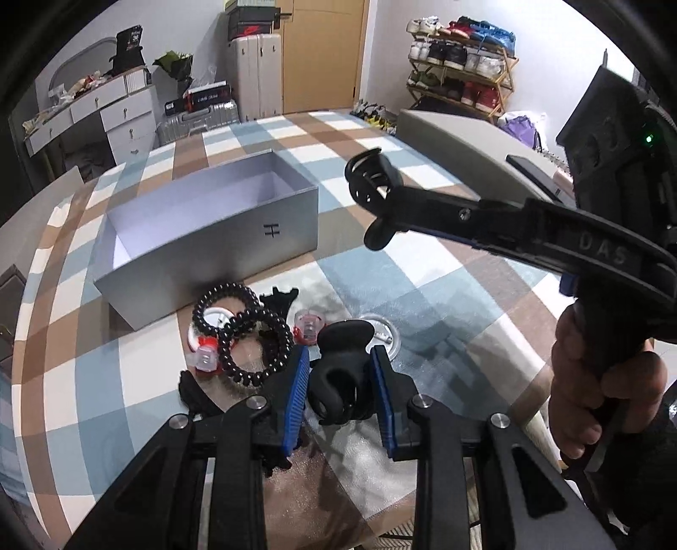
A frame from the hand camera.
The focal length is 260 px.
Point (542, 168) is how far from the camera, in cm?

Around 36.9 cm.

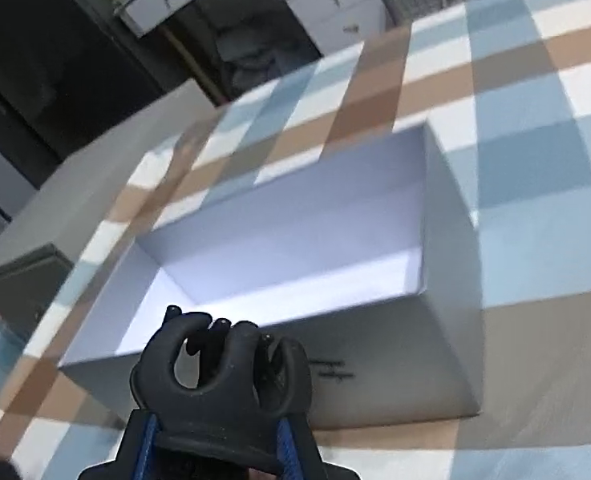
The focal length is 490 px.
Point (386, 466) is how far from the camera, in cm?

Around 16.2 cm.

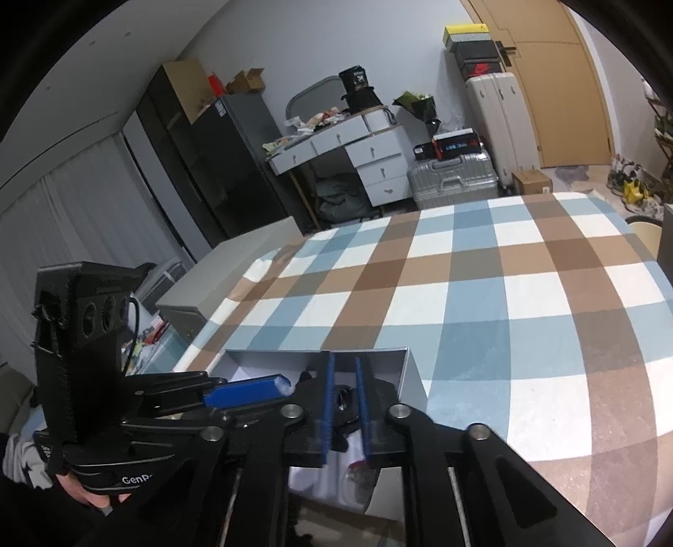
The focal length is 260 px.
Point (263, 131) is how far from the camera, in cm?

Around 177.2 cm.

